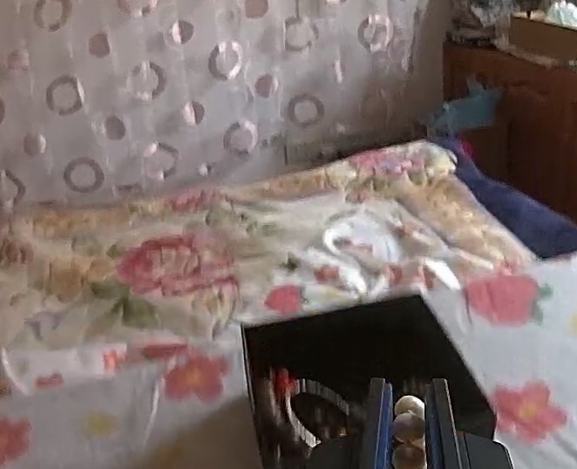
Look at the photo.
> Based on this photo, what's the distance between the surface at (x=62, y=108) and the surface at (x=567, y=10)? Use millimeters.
about 1880 mm
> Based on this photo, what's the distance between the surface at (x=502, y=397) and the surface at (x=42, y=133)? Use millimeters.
about 1988 mm
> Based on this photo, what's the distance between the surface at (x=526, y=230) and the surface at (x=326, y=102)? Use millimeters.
about 1261 mm
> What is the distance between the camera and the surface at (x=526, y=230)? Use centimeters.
about 109.8 cm
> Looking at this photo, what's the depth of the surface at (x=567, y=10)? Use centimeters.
about 158.4 cm
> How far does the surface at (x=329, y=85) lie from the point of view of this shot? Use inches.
about 84.7 in
